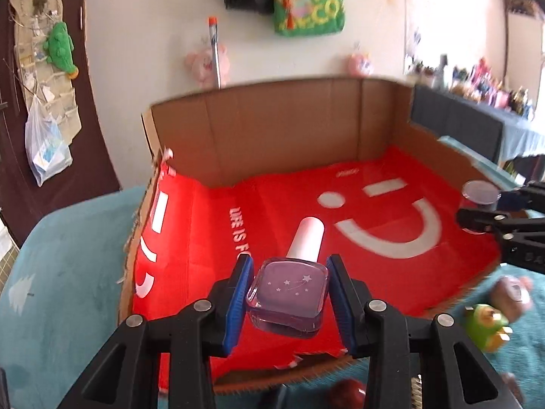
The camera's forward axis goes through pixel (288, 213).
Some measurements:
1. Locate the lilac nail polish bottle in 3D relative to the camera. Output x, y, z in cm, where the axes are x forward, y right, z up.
9.5, -0.1, -4.0
